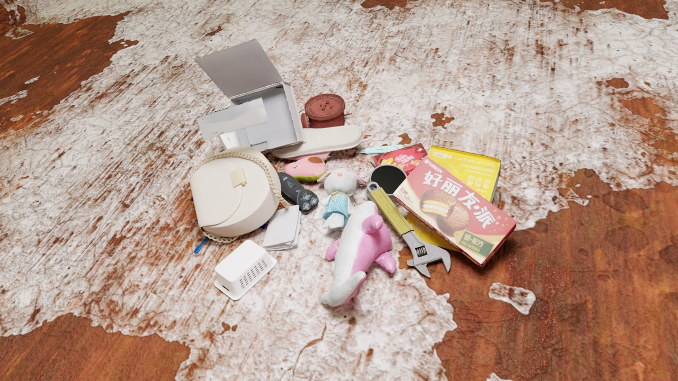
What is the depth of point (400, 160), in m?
1.240
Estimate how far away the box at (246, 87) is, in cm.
122.3
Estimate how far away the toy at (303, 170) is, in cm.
125.9
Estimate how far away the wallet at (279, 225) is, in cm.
113.7
